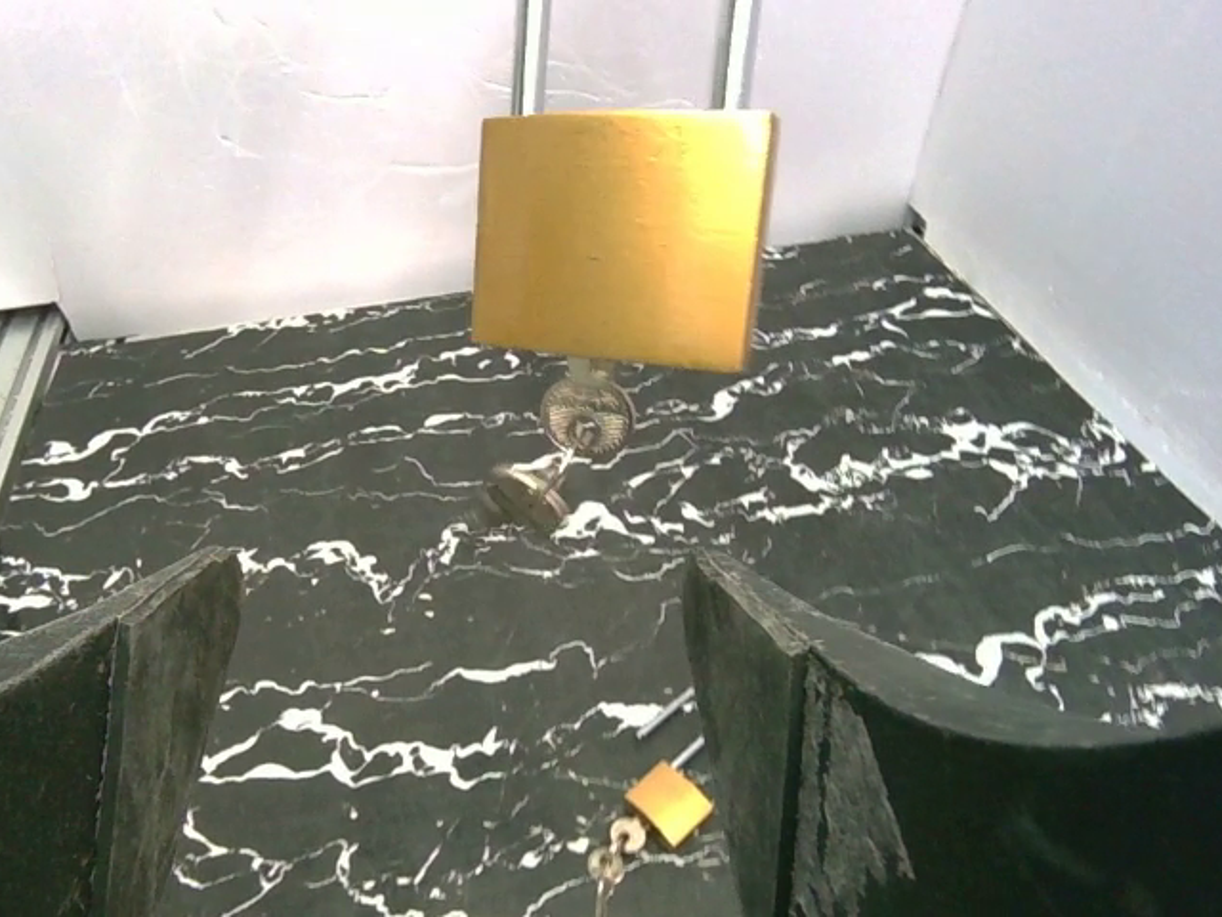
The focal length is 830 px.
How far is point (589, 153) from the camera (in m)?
0.142
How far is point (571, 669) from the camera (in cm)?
41.9
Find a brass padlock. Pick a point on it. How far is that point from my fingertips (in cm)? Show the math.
Where the fingertips would meet: at (456, 565), depth ≈ 14.9 cm
Brass padlock: at (669, 801), depth ≈ 35.7 cm
Forward = object depth - fingertip depth = 35.7 - 14.9 = 20.8 cm
Right of the fingertips ≈ 8.1 cm
Down from the fingertips ≈ 12.7 cm
Distance = sqrt(forward^2 + right^2 + down^2) = sqrt(20.8^2 + 8.1^2 + 12.7^2) = 25.7 cm
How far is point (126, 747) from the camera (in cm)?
10.3
